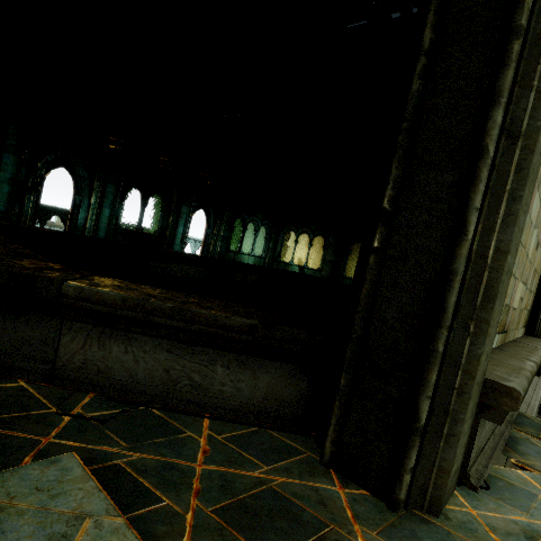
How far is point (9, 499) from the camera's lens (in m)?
1.54

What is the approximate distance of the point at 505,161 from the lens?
87.7 inches

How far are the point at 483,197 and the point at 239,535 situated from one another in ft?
7.64

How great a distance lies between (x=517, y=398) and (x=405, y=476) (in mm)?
1071

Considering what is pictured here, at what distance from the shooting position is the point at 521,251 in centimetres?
478

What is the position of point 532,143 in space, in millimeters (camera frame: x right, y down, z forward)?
(1564, -757, 2192)

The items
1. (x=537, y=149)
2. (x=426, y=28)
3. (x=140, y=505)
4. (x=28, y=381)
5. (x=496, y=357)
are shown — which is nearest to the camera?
(x=140, y=505)

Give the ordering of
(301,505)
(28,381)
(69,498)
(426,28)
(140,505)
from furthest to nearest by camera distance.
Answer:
1. (28,381)
2. (426,28)
3. (301,505)
4. (140,505)
5. (69,498)

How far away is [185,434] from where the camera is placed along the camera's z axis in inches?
101

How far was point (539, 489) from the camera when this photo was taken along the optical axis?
298cm

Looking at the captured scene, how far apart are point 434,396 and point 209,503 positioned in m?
1.47

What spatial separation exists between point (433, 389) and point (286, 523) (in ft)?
3.85

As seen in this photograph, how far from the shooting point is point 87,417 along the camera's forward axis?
8.07 ft

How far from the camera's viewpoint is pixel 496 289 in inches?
87.9

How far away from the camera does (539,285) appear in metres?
8.36

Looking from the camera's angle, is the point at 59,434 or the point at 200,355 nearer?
the point at 59,434

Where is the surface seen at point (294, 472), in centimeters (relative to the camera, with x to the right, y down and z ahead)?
(15, 137, 242)

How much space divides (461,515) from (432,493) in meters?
0.30

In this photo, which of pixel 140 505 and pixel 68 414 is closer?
pixel 140 505

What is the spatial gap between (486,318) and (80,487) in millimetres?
2421

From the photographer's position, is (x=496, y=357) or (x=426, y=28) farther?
(x=496, y=357)

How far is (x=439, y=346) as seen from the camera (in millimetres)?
2199

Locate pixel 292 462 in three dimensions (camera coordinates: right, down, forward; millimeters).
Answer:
(154, 1360, 2534)
